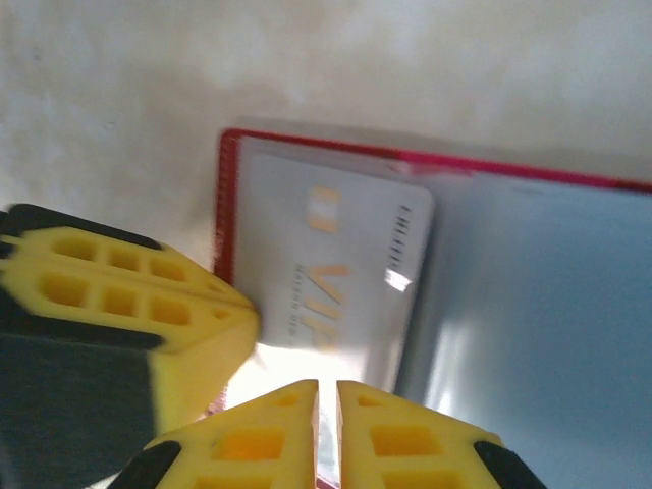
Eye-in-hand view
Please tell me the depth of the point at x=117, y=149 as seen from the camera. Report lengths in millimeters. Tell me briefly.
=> Depth: 155 millimetres.
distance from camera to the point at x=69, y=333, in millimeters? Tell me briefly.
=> Roughly 78 millimetres from the viewpoint.
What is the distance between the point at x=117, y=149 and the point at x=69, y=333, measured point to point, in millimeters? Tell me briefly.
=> About 100 millimetres, straight-line.
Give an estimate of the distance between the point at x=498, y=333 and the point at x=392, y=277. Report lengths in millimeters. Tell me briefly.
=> I get 27 millimetres.
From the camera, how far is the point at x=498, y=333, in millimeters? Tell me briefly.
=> It's 89 millimetres away.
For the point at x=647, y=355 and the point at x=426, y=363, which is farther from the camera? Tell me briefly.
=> The point at x=426, y=363, it's more distant.
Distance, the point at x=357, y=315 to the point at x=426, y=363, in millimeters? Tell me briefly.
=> 21 millimetres
